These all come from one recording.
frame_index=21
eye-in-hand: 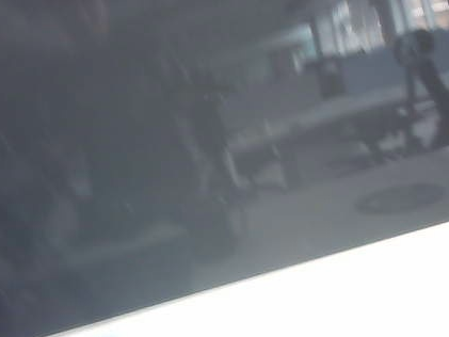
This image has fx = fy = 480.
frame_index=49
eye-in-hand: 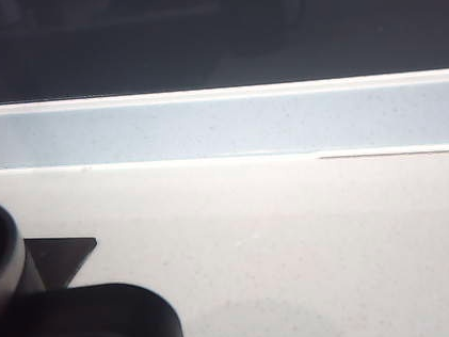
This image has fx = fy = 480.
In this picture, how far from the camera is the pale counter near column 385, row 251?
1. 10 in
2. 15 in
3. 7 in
1
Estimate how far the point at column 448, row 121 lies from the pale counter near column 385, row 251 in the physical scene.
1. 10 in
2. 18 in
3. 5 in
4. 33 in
3
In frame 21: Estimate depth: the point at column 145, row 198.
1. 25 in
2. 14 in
1
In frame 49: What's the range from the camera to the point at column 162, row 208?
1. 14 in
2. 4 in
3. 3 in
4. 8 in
1
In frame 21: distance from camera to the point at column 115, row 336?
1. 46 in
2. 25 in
2
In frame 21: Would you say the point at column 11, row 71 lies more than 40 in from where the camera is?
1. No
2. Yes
1
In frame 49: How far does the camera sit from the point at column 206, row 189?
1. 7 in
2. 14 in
2
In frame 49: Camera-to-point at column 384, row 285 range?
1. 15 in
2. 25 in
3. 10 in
3
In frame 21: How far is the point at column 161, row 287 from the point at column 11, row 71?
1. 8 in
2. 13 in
2
